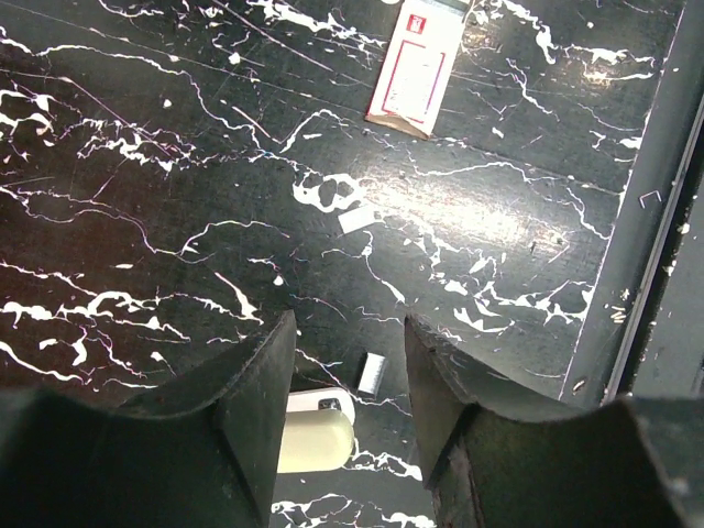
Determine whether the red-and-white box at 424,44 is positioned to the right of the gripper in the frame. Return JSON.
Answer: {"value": true}
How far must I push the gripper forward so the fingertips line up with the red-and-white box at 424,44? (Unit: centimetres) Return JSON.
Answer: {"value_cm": 17.8}
